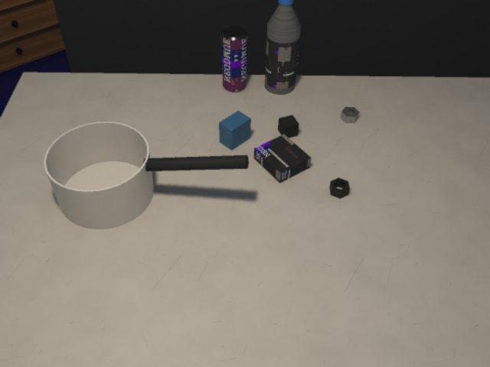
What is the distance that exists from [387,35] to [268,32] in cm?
56.0

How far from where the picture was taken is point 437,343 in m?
0.764

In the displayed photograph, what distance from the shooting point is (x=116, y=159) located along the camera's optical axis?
1.007m

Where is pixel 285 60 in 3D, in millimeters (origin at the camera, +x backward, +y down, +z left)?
(-1107, -254, -83)

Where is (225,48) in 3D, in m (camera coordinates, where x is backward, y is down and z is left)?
(-1.099, -0.276, 0.040)

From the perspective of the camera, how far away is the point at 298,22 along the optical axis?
107.3 centimetres

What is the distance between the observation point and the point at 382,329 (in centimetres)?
77.8

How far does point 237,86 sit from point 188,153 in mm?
216

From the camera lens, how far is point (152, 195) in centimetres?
95.4

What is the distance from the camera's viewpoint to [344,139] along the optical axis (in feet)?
3.508

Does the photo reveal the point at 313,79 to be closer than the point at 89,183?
No

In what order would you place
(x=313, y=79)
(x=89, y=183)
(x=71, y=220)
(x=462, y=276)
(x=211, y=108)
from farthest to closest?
(x=313, y=79) → (x=211, y=108) → (x=89, y=183) → (x=71, y=220) → (x=462, y=276)

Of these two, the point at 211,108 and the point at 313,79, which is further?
the point at 313,79

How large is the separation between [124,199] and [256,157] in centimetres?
27.1

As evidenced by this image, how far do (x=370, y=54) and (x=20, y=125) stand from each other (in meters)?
0.973

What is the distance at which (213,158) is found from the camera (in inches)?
33.72

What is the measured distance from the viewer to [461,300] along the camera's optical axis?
81.4cm
